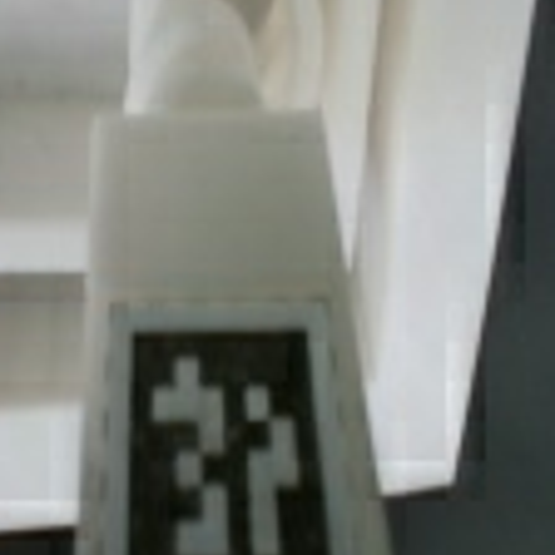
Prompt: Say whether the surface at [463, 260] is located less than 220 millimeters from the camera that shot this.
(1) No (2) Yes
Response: 2

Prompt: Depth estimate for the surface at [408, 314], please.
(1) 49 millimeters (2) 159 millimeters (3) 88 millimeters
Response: 2

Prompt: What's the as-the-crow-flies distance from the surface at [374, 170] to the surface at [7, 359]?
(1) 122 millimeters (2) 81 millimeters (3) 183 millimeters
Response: 2

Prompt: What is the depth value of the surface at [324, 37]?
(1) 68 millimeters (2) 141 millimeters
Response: 2

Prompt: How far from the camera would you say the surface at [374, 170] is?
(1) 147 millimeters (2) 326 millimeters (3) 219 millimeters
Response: 1

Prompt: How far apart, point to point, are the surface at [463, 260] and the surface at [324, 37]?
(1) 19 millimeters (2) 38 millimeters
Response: 2

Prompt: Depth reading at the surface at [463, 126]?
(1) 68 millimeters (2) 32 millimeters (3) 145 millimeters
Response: 3

